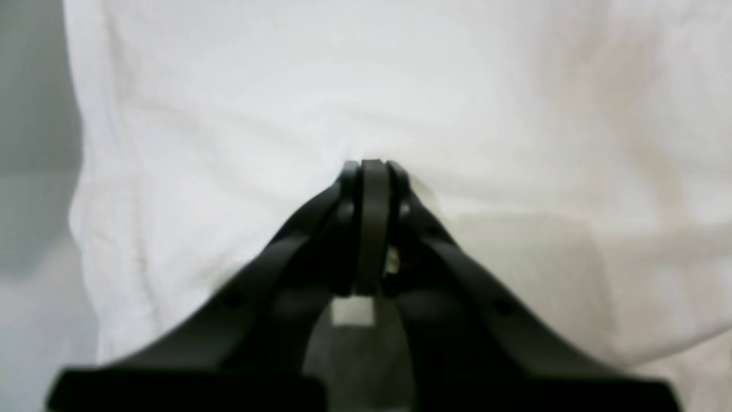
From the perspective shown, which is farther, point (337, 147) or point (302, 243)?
point (337, 147)

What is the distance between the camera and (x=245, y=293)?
65 millimetres

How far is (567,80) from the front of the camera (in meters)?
0.125

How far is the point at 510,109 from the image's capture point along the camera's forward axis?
0.126m

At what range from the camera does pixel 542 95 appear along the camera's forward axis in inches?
4.94

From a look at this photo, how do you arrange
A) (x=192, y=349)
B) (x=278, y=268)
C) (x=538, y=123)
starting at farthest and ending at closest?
(x=538, y=123) > (x=278, y=268) > (x=192, y=349)

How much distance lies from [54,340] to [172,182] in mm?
87

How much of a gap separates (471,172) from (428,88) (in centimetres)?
3.9

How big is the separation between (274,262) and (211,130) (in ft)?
0.281

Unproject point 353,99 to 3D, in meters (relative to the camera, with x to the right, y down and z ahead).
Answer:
(-0.008, -0.046, 0.130)

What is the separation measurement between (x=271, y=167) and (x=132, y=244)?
66mm

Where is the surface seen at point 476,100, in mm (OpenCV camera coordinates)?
(43, -45, 127)

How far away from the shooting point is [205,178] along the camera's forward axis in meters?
0.131

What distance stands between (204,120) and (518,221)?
137 mm

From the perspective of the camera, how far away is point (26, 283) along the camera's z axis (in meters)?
0.132

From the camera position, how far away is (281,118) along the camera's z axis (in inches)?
5.19

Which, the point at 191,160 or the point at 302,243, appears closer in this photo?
the point at 302,243

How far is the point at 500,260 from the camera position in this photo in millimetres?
124

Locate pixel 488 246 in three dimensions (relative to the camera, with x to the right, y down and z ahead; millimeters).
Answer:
(47, 15, 125)

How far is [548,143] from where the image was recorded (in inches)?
4.90

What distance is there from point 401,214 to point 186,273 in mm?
97

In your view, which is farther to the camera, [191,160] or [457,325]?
[191,160]

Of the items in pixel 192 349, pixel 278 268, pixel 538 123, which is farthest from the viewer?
pixel 538 123
